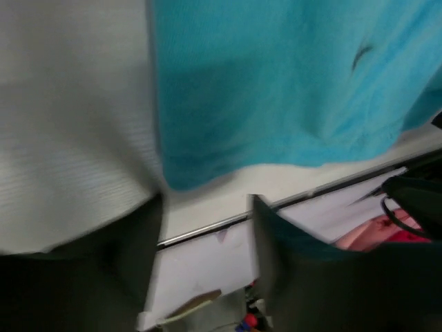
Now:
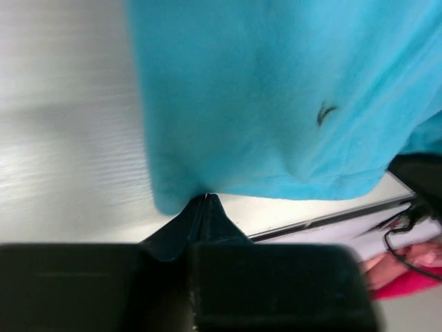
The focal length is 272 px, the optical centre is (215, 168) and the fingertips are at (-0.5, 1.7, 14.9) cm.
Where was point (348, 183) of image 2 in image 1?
[370, 141]
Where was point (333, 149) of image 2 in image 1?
[358, 101]
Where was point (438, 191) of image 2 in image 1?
out of view
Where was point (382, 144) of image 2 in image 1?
[404, 92]
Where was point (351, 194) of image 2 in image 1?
[372, 153]
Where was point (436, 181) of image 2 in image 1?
out of view
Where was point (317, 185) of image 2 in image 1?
[337, 145]
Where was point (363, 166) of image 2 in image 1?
[386, 119]
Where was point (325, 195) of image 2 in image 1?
[345, 156]
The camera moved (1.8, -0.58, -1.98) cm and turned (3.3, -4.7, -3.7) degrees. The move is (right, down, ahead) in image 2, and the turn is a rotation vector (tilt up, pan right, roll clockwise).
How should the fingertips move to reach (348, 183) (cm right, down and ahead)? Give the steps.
In image 1: (370, 141)
Lens distortion: small
Without the rotation = (370, 141) rotated by (-3.3, 4.7, 3.7) degrees = (402, 167)
Disparity in x = 402 - 348 = 54 px
Pixels from centre = 402 - 215 = 187 px
Depth = (focal length · move right - pixels from centre · move ahead) / disparity = (272 · 1.8 - 187 · (-1.98)) / 54 = (489.6 - (-370.26)) / 54 = 859.86 / 54 = 15.9 cm
Right of the camera = (x - centre x) · depth / focal length = (348 - 215) · 15.9 / 272 = 7.8 cm
Down from the camera = (y - centre y) · depth / focal length = (183 - 168) · 15.9 / 272 = 0.9 cm
From the fingertips = (right, down, depth) - fingertips = (7.8, 0.9, 15.9) - (-0.5, 1.7, 14.9) = (8.3, -0.8, 1.0) cm
Would the fingertips close on that exact spot? no
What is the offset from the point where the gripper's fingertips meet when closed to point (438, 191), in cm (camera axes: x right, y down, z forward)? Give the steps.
In image 1: out of view, so can't triangulate
Estimated depth ≈ 15.6 cm
Right of the camera = (x - centre x) · depth / focal length = (438 - 215) · 15.6 / 272 = 12.8 cm
Down from the camera = (y - centre y) · depth / focal length = (191 - 168) · 15.6 / 272 = 1.3 cm
From the fingertips = (right, down, depth) - fingertips = (12.8, 1.3, 15.6) - (-0.5, 1.7, 14.9) = (13.3, -0.4, 0.7) cm
Would the fingertips close on that exact spot? no
